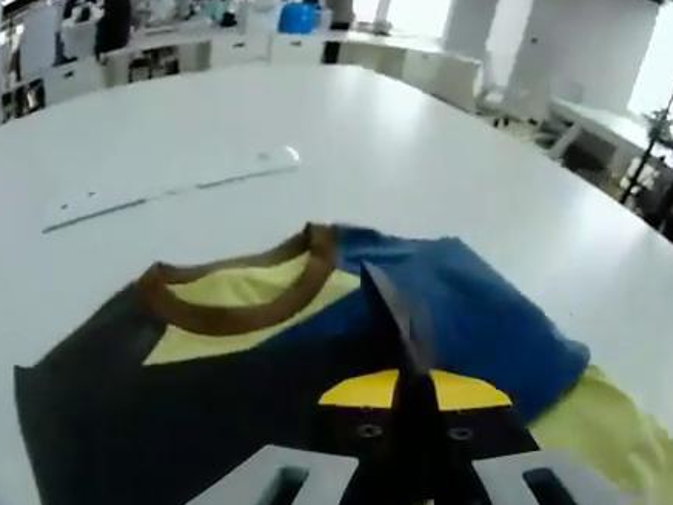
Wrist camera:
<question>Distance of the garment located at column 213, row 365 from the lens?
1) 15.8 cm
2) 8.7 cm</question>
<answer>1) 15.8 cm</answer>
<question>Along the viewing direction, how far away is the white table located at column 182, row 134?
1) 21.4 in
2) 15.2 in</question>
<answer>2) 15.2 in</answer>
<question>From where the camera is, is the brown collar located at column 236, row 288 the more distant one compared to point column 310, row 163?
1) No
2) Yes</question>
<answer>1) No</answer>
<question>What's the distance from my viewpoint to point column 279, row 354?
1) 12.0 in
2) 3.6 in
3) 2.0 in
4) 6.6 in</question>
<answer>4) 6.6 in</answer>
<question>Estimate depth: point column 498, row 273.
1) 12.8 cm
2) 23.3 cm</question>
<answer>2) 23.3 cm</answer>
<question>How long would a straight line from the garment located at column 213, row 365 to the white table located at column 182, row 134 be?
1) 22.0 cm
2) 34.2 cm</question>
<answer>2) 34.2 cm</answer>
